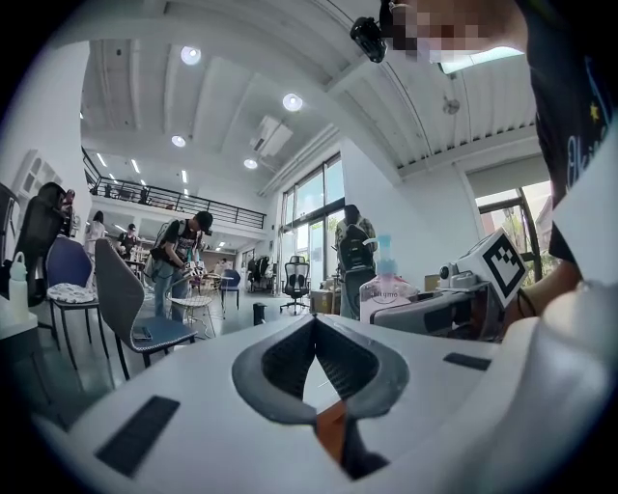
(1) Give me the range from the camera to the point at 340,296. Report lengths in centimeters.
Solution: 231.4 centimeters
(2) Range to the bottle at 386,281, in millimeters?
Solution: 160 millimeters
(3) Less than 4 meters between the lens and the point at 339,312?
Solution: yes
